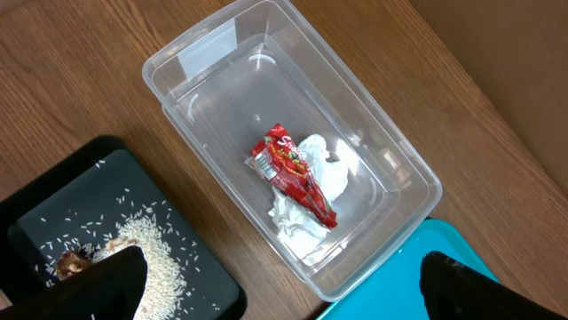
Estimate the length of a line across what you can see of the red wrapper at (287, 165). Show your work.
True size ≈ 11.1 cm
Opposite edges: (260, 140), (328, 204)
Size in pixels = sqrt((328 - 260)^2 + (204 - 140)^2) = 93 px
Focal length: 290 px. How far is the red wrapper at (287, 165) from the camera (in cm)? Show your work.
Depth = focal length * true size / size in pixels = 290 * 11.1 / 93 = 34.6 cm
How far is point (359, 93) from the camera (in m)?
0.334
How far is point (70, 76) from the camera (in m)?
0.382
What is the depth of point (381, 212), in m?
0.411
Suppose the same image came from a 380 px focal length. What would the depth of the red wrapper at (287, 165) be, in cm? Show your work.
Depth = focal length * true size / size in pixels = 380 * 11.1 / 93 = 45.4 cm
